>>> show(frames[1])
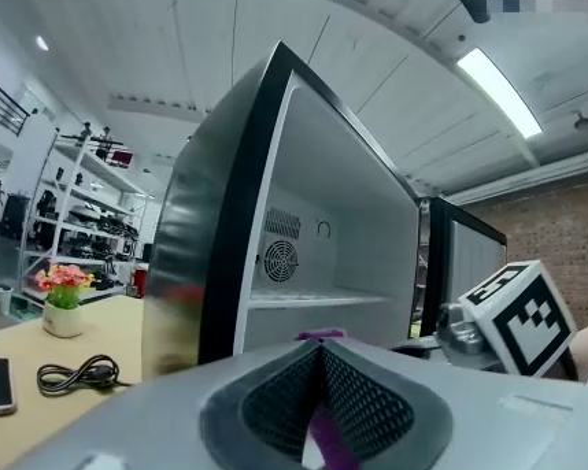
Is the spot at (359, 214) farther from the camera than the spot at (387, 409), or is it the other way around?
spot at (359, 214)
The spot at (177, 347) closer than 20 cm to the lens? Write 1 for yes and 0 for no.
1
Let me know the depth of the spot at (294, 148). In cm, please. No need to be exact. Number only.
26
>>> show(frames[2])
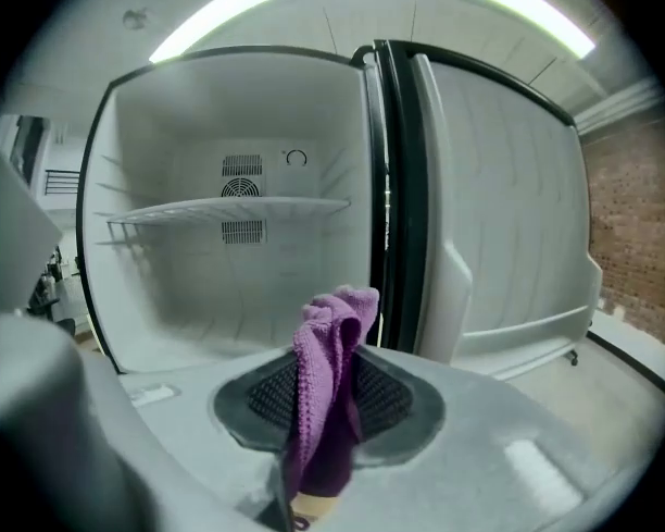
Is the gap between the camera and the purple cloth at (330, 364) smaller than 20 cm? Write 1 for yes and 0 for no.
1
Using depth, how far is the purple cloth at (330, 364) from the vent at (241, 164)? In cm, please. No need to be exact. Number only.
39
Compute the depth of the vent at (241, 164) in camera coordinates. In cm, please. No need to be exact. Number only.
29
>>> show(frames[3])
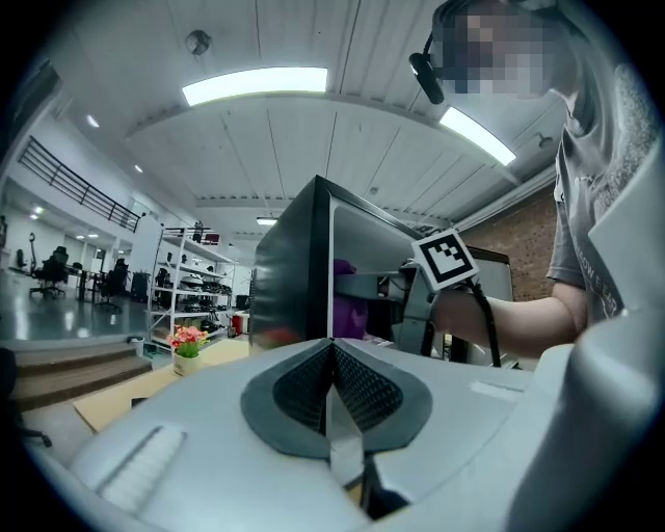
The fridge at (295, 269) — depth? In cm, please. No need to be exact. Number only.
17
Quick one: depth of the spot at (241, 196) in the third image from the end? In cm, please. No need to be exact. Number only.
13
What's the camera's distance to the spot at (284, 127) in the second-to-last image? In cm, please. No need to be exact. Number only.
27
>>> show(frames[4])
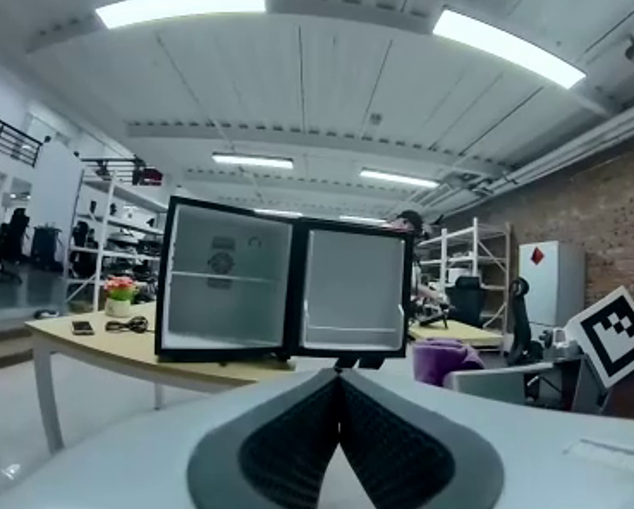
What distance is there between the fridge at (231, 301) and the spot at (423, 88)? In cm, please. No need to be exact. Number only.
248
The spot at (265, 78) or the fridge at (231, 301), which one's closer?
fridge at (231, 301)
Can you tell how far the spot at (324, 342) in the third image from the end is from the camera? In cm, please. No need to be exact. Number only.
8
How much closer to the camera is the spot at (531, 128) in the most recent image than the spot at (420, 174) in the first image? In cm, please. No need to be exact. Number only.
81
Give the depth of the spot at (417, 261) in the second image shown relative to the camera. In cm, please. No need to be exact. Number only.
13
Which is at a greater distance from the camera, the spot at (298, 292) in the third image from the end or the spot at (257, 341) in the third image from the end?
spot at (298, 292) in the third image from the end
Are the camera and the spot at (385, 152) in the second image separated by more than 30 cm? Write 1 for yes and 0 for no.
0
